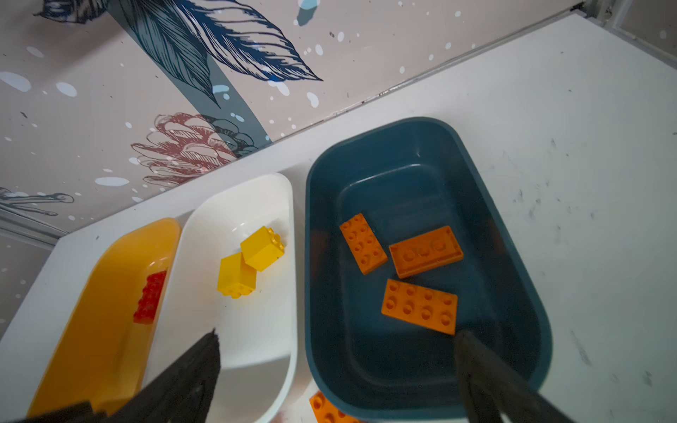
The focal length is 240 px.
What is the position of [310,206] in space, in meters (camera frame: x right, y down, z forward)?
(-0.028, -0.003, 0.252)

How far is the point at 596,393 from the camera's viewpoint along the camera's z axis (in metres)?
0.165

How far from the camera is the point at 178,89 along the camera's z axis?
1.316 ft

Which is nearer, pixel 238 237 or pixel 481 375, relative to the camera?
pixel 481 375

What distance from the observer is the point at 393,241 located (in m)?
0.267

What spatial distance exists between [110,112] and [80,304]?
299mm

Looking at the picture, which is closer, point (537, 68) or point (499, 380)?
point (499, 380)

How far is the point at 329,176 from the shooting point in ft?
0.979

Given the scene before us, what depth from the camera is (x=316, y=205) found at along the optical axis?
26.8cm

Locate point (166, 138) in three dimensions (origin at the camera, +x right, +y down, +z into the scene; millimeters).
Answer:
(-331, -130, 463)

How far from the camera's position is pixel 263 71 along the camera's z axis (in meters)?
0.395

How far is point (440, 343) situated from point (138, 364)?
37.4 cm

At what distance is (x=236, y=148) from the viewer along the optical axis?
0.496 metres

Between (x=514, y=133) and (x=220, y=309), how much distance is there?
1.372ft

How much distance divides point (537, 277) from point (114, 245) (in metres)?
0.531

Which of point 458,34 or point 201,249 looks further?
point 458,34

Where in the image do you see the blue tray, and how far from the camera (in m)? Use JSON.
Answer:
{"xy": [505, 263], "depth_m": 0.174}

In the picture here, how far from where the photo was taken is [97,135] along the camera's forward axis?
1.448 ft
